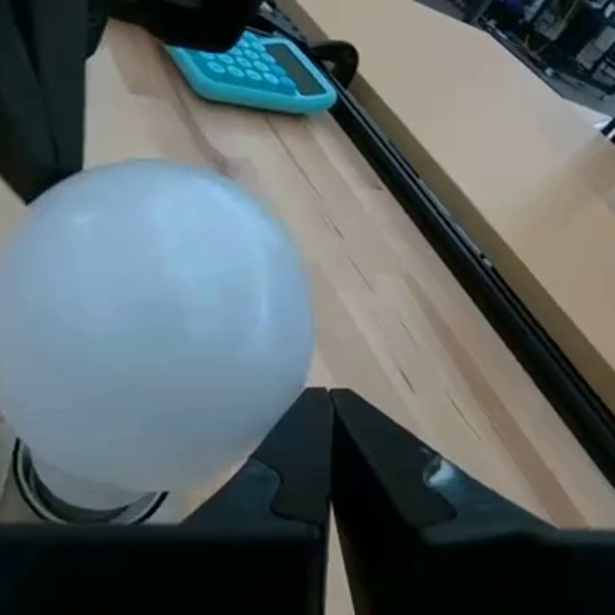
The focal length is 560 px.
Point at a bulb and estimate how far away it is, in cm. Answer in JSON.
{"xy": [144, 326], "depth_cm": 8.0}
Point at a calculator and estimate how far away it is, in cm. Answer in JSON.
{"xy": [262, 76], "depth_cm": 49.3}
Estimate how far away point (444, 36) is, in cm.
104.8
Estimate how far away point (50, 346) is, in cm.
8.1
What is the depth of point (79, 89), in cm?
10.9
